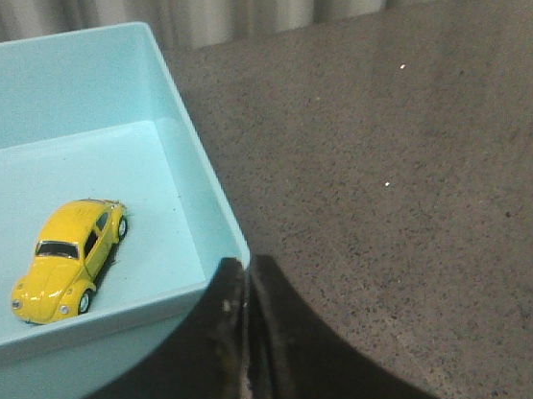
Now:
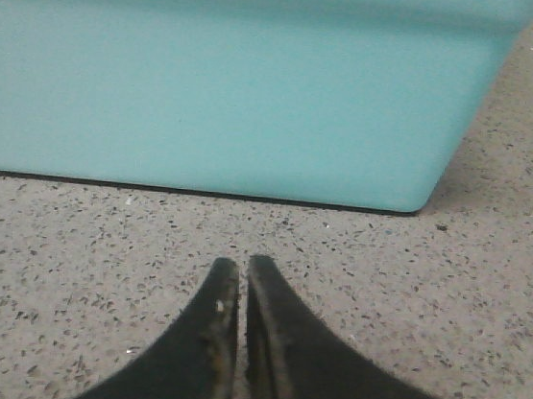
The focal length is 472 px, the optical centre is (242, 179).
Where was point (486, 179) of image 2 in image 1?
hidden
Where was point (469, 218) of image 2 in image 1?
hidden
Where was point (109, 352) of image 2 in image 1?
out of view
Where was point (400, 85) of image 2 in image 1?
hidden
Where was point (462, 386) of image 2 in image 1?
out of view
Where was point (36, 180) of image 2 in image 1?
out of view
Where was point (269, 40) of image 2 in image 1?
[53, 360]
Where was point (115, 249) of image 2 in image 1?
out of view
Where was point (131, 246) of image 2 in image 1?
out of view
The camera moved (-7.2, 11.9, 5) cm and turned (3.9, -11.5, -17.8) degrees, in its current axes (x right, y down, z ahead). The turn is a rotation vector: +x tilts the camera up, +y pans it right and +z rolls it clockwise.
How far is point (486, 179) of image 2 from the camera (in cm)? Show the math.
Match in image 1: hidden, so can't triangulate
Depth by eye ≈ 25.6 cm
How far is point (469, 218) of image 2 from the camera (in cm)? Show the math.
Match in image 1: hidden, so can't triangulate
Depth by eye ≈ 22.8 cm
